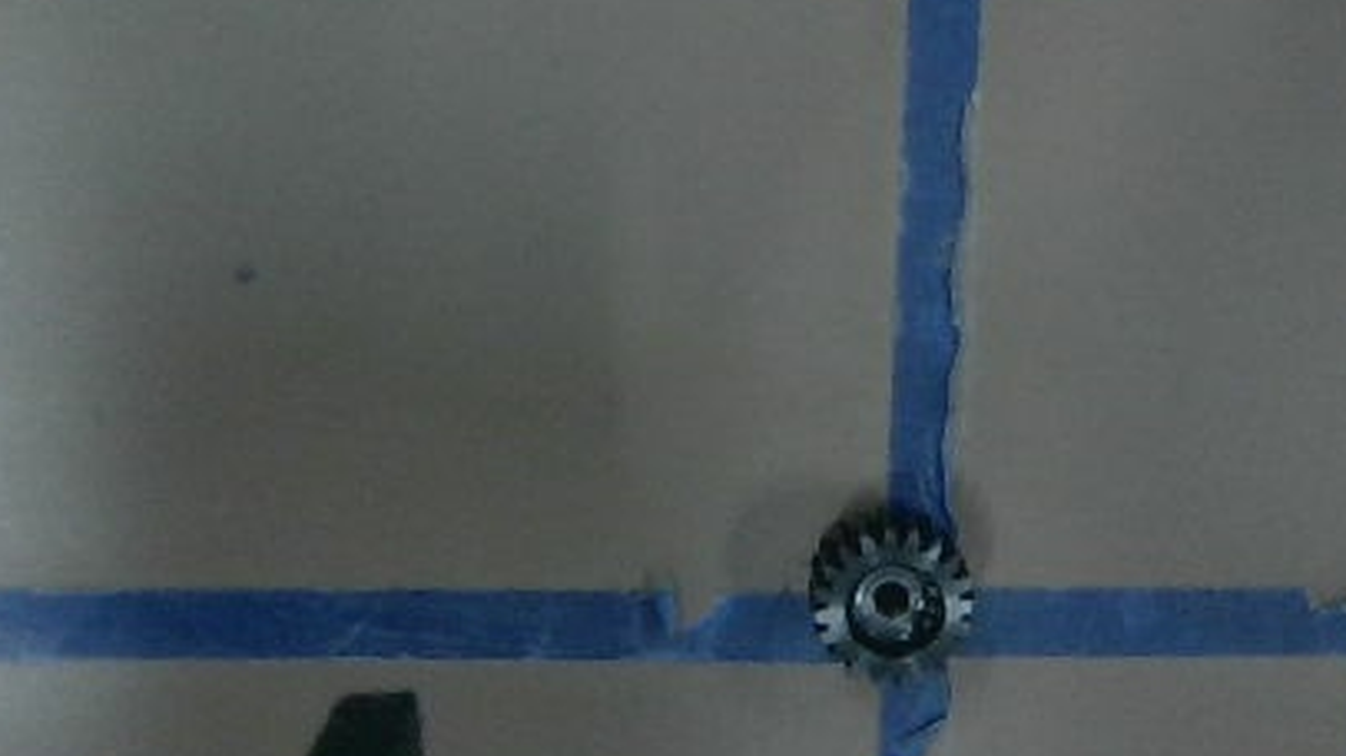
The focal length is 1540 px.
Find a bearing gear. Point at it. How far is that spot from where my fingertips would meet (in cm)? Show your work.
Where the fingertips would meet: pixel (880, 719), depth ≈ 16.0 cm
Bearing gear: pixel (890, 575), depth ≈ 20.5 cm
Ahead = object depth - fingertip depth = 20.5 - 16.0 = 4.5 cm
Right of the fingertips ≈ 0.5 cm
Down from the fingertips ≈ -0.3 cm
Distance = √(ahead² + right² + down²) = √(4.5² + 0.5² + (-0.3)²) = 4.5 cm
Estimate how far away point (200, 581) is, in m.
0.210
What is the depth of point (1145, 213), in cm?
21.0
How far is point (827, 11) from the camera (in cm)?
20.6
